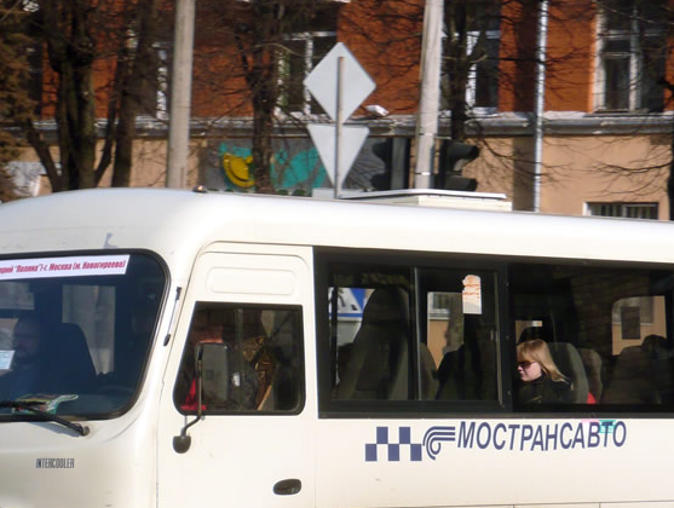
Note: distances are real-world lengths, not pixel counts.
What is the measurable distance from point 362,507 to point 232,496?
88cm

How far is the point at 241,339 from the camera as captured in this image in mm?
9254

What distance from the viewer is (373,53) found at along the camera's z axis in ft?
110

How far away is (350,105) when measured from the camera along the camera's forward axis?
1640cm

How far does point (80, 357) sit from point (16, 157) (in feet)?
51.5

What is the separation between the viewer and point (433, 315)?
10.2 metres

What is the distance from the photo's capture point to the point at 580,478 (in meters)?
10.6

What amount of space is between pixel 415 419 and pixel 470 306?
85 centimetres

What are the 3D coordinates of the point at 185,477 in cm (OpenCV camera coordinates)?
(-72, 107, 883)

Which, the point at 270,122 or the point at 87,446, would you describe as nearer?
the point at 87,446

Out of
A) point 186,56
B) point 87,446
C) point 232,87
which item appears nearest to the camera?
point 87,446

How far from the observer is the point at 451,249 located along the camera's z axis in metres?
10.4

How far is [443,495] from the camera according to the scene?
997 centimetres

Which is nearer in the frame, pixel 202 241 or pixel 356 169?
pixel 202 241

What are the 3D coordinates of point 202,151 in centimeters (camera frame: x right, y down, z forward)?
(-234, -178, 3228)

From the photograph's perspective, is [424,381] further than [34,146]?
No

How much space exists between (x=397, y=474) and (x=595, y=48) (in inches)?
969

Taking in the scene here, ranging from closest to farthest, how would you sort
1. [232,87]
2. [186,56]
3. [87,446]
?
[87,446] < [186,56] < [232,87]

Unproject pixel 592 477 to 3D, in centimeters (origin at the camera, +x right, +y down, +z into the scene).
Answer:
(148, 129, 1068)

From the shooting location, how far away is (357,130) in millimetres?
15918

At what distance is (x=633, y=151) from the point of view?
109 feet

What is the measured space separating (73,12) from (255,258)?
16129mm

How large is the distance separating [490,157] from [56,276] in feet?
81.2
